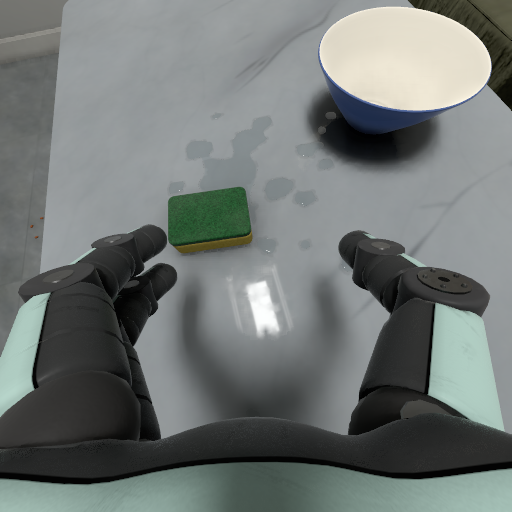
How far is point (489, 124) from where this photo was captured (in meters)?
0.314

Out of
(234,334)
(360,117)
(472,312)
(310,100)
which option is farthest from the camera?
(310,100)

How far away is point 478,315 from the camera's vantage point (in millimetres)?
74

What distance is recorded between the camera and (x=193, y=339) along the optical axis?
0.233m

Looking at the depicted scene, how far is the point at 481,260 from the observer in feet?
0.814

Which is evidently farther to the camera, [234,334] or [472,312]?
[234,334]

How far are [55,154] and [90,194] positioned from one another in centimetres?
10.7

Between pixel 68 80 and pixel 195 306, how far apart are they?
0.488m

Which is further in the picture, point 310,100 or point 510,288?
point 310,100

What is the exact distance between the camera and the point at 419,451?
31 mm

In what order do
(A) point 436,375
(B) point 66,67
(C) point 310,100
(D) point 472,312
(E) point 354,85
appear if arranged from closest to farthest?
(A) point 436,375 → (D) point 472,312 → (E) point 354,85 → (C) point 310,100 → (B) point 66,67

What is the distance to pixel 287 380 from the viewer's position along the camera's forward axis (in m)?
0.216

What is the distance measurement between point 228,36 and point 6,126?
1.487 metres

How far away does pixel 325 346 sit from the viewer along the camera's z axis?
0.225 metres

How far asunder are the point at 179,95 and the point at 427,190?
16.21 inches

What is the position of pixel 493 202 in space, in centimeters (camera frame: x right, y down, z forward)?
(30.4, -6.9, 27.2)

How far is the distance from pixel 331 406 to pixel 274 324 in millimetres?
93

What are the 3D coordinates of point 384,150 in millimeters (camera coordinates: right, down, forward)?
(185, -152, 306)

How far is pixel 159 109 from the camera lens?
0.353 m

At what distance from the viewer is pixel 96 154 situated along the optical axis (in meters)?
0.326

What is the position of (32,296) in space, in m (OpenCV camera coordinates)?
(-0.076, 0.014, 0.072)

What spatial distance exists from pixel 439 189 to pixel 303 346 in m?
0.272

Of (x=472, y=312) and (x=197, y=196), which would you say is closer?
(x=472, y=312)
